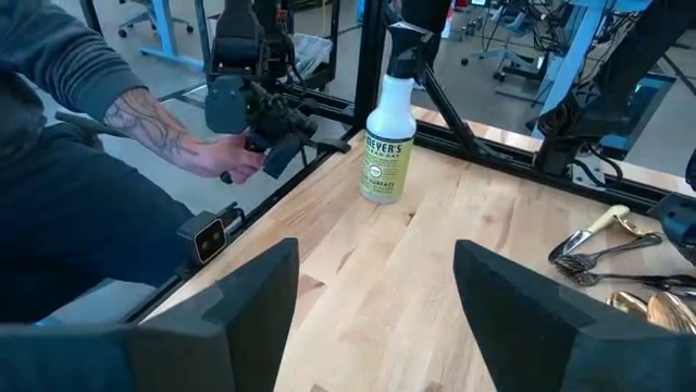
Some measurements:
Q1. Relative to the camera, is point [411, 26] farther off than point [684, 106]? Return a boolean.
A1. false

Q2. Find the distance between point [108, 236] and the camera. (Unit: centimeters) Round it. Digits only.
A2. 67

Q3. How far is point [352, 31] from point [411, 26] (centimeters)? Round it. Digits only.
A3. 372

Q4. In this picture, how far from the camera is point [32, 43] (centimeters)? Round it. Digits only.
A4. 44

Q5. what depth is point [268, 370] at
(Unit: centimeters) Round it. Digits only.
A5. 8

